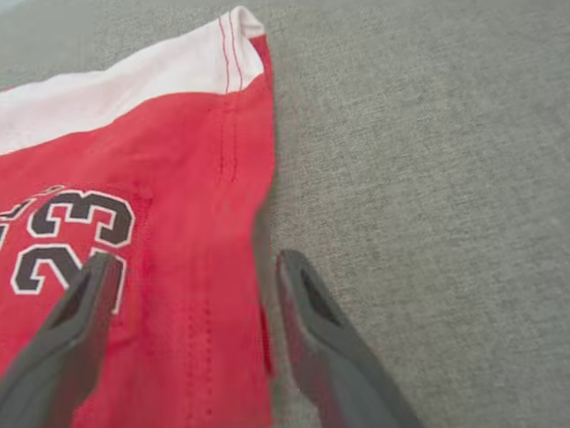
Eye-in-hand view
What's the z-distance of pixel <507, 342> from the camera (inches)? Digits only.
4.5
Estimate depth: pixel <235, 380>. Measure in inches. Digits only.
4.7
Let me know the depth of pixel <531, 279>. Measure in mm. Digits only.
123
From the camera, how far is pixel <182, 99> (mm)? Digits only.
173
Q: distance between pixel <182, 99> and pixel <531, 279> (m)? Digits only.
0.128
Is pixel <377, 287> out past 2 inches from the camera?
yes
